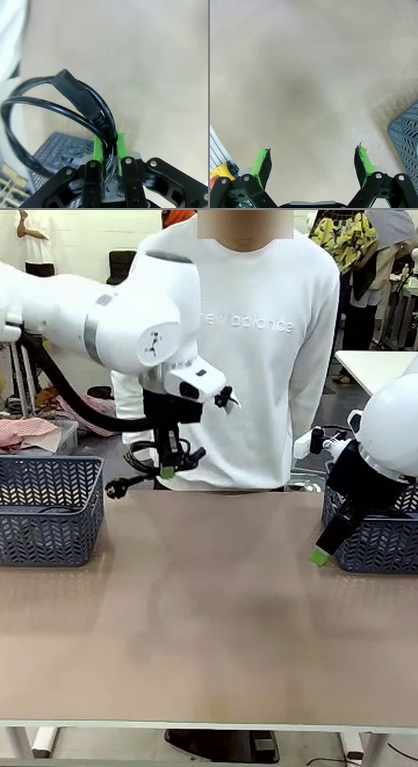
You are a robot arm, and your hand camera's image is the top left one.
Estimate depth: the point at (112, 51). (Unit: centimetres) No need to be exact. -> 29
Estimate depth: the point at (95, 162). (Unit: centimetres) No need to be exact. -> 11
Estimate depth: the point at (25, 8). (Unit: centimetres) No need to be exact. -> 27
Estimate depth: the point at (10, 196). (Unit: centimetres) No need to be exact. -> 202
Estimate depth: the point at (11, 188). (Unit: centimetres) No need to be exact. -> 208
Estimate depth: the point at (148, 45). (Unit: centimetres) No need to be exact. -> 28
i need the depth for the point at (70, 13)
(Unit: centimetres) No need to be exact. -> 27
